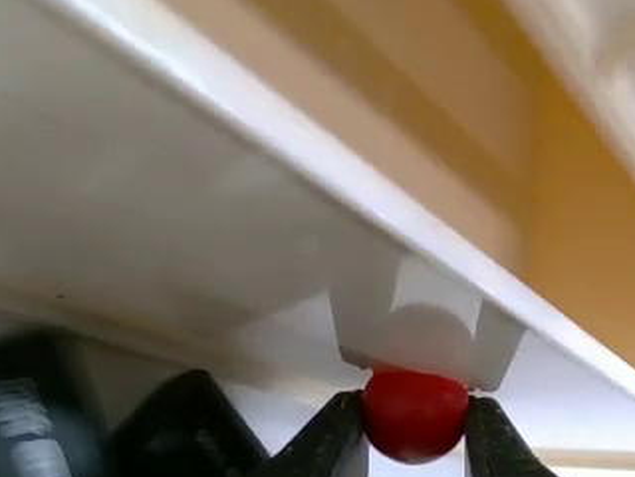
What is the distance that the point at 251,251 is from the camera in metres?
0.083

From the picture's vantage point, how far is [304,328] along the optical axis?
4.28 inches

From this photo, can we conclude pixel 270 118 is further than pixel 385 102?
No

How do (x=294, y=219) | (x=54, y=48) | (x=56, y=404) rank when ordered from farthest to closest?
(x=56, y=404), (x=294, y=219), (x=54, y=48)

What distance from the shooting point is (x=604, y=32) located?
3.68 inches

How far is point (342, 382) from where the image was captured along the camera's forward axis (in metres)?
0.141

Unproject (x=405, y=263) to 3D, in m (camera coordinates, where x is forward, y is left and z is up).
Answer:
(0.079, -0.009, -0.003)

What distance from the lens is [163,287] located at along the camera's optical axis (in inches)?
3.91

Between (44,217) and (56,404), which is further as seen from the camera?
(56,404)

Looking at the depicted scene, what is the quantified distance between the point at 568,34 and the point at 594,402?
69 millimetres

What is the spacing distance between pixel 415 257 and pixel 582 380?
0.180ft

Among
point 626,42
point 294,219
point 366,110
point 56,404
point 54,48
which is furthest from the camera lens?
point 366,110

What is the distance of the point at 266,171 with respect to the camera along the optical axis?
0.211 feet

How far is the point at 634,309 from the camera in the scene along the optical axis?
21.2 centimetres

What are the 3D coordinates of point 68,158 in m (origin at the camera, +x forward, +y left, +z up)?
(0.068, 0.020, 0.006)

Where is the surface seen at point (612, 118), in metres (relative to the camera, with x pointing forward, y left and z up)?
(0.109, -0.042, 0.017)

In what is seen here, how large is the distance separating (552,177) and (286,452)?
16.9cm

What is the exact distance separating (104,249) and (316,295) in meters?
0.024

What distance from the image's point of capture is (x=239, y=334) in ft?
0.387

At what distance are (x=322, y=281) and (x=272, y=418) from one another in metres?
0.079

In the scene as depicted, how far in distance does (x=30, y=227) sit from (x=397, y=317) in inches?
1.67

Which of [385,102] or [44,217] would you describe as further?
[385,102]

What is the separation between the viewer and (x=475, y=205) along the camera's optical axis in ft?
0.730
